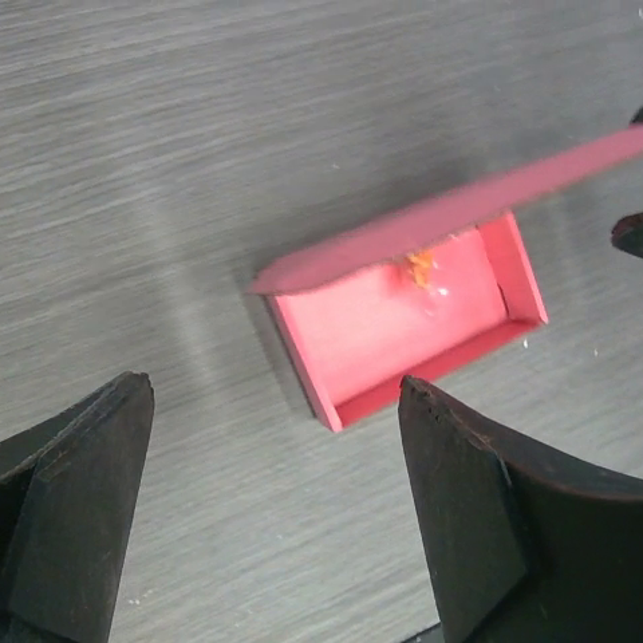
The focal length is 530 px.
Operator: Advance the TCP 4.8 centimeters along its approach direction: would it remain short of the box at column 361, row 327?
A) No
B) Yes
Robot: B)
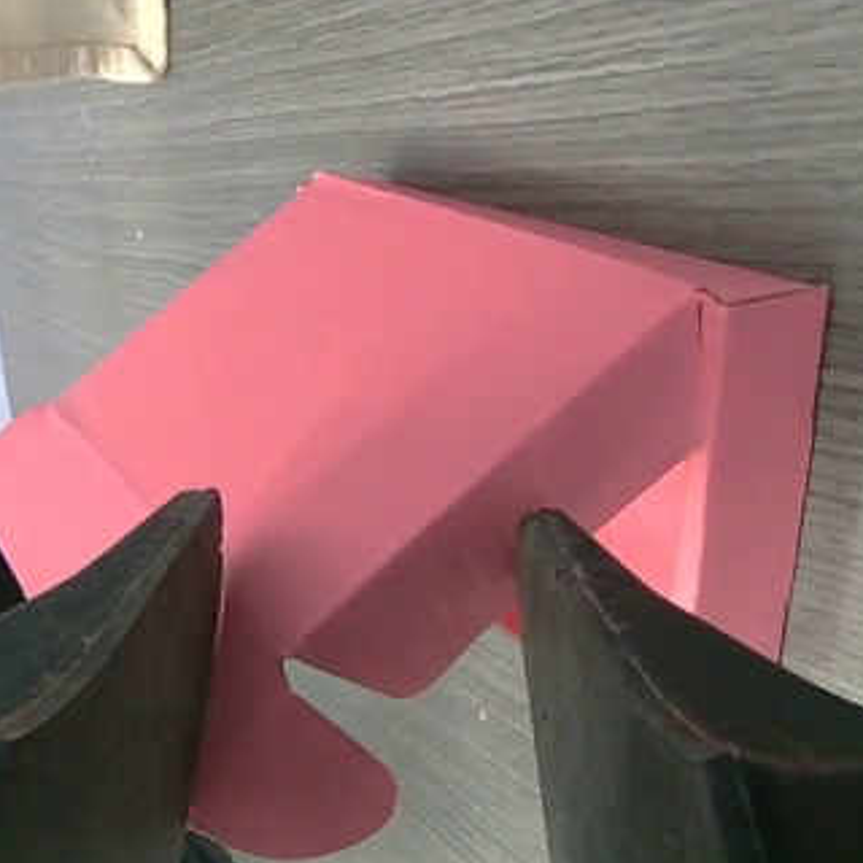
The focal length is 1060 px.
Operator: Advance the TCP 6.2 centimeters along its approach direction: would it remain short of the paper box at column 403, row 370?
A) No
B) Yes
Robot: A)
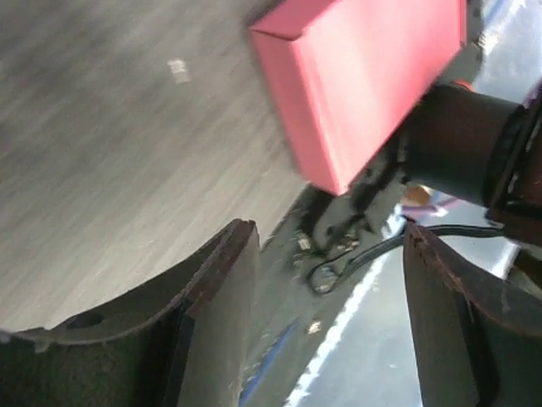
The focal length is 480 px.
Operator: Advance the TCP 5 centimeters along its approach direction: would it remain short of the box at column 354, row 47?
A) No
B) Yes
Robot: B)
